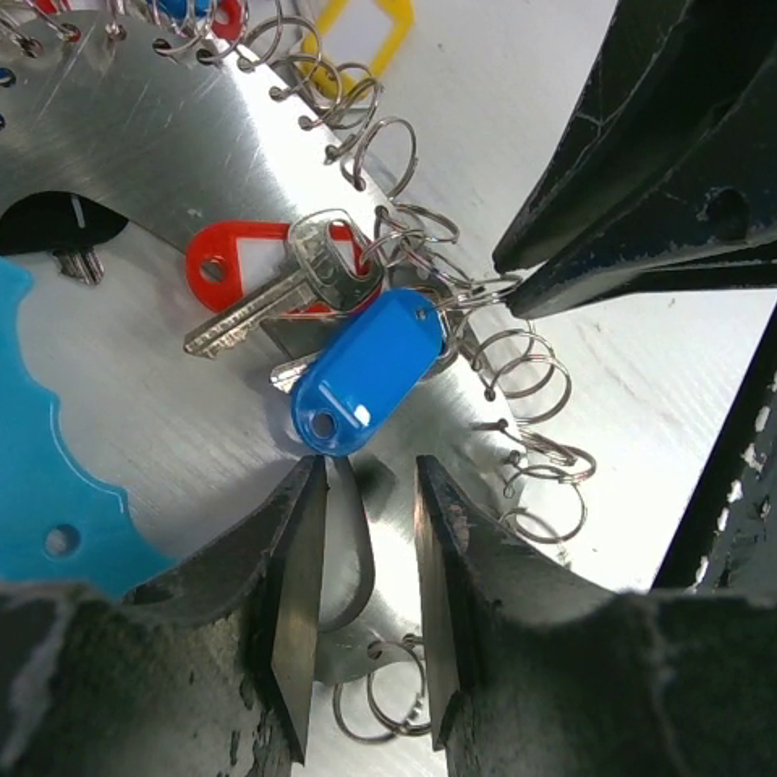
Operator: What are the camera-frame x, y, z coordinates of the blue-tagged key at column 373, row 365, in millimetres? The axes are x forward, y right, z down.
Robot: 148, -1, -5
